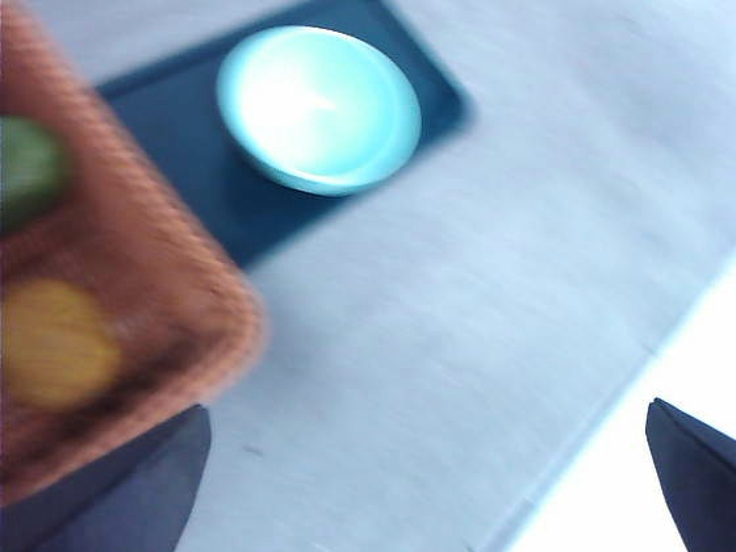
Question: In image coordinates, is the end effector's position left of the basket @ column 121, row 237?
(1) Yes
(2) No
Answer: (2) No

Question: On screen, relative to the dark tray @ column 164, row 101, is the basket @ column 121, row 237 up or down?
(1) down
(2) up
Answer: (1) down

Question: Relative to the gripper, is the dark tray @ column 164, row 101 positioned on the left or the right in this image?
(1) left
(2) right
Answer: (1) left

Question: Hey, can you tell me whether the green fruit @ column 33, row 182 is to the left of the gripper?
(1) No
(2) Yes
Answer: (2) Yes

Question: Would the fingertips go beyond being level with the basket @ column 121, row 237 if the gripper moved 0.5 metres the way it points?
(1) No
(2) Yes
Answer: (2) Yes

